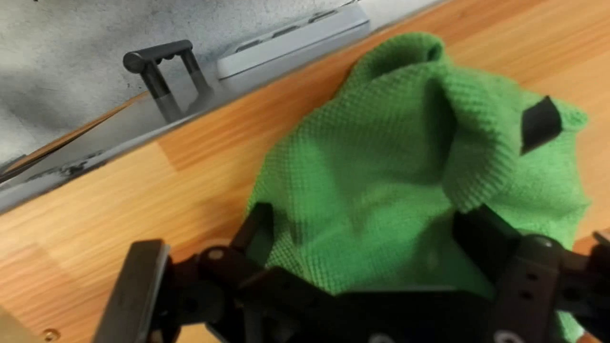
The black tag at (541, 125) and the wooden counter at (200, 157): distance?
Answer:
13cm
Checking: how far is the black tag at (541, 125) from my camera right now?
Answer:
12cm
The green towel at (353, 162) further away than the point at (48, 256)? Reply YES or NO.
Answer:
NO
